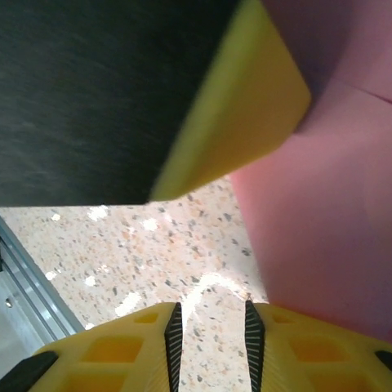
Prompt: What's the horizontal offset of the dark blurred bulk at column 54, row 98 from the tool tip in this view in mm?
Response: 22 mm to the left

